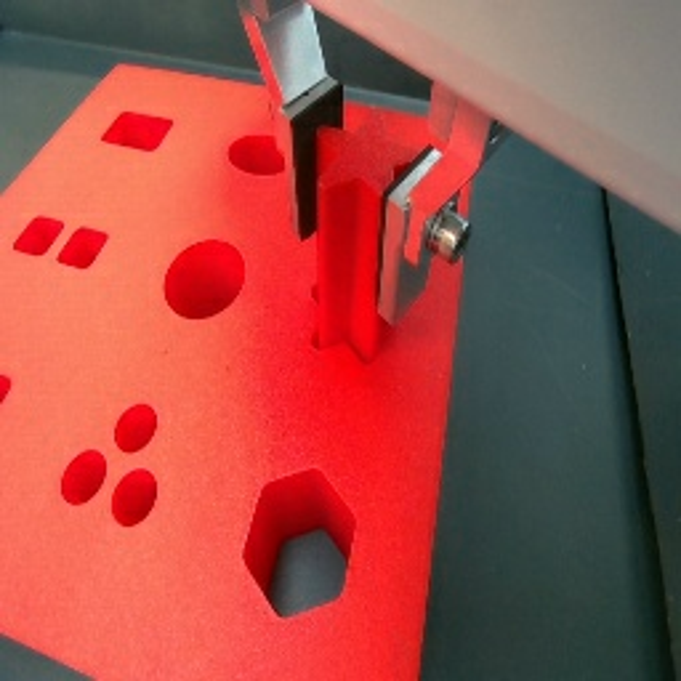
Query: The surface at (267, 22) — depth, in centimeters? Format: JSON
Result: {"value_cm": 12}
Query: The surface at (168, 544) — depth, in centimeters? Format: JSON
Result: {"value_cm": 13}
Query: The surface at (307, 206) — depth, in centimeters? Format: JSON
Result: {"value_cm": 14}
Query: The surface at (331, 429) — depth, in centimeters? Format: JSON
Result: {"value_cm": 15}
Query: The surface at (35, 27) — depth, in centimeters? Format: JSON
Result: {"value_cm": 39}
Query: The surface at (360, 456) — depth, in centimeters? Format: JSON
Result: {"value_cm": 15}
